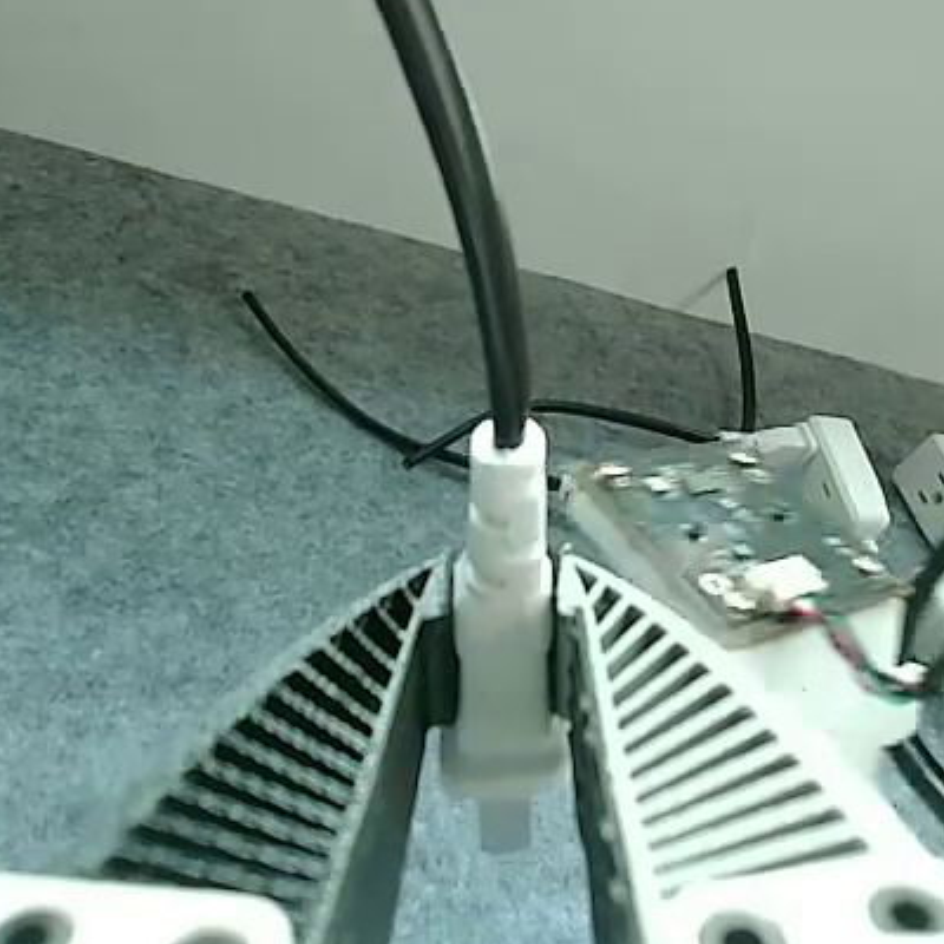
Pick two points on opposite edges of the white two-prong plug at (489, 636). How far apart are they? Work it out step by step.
True span ≈ 1.1 cm
Opposite edges: (454, 636), (548, 636)
Apparent span = 548 − 454 = 94 px
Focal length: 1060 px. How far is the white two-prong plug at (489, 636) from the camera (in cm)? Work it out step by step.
Depth = focal length × true span ÷ apparent span = 1060 × 1.1 ÷ 94 = 12.4 cm
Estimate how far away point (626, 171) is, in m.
0.432
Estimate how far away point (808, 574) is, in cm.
14.8
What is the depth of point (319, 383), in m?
0.350
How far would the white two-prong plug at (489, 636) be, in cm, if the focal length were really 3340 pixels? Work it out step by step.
Depth = focal length × true span ÷ apparent span = 3340 × 1.1 ÷ 94 = 39.1 cm
